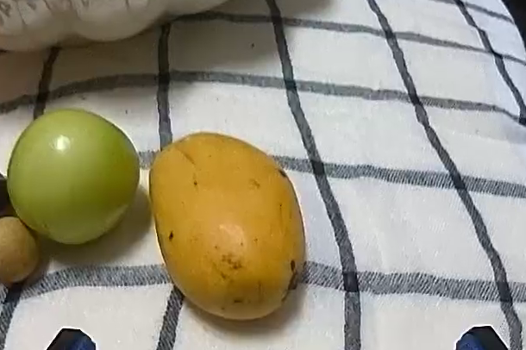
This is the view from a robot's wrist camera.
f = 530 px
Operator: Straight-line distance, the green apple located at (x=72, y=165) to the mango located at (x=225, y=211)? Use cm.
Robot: 5.3 cm
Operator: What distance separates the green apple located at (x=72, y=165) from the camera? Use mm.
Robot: 166 mm
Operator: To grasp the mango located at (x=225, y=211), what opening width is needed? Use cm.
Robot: 4.6 cm
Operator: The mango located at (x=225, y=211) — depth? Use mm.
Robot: 164 mm
